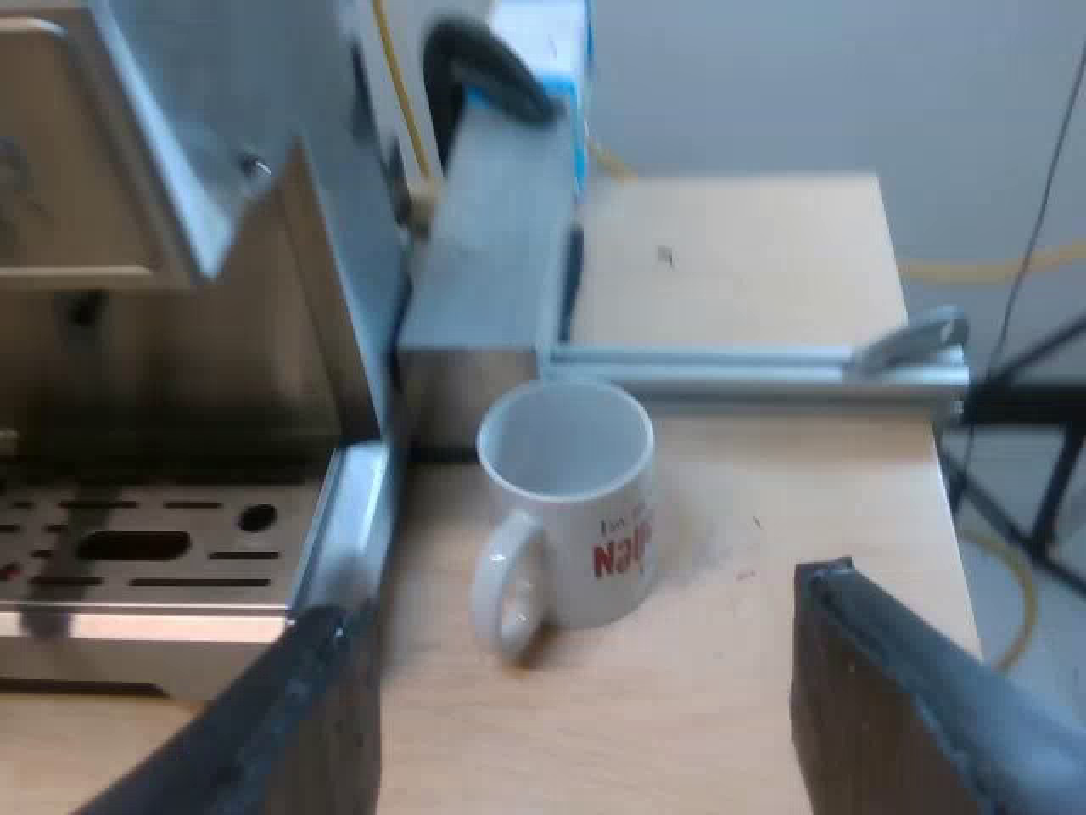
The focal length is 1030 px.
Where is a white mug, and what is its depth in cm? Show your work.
Position in the image: (567, 449)
Edge pixels: (564, 382), (564, 625)
Size in the image = 625 − 382 = 243 px
Real size ≈ 11.7 cm
Distance = focal length × real size / size in the image = 1030 × 11.7 / 243 = 49.6 cm
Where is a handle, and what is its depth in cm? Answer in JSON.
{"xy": [506, 627], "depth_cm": 47.4}
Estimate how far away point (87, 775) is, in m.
0.465
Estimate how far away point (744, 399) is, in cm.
60.3
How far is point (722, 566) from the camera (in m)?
0.530
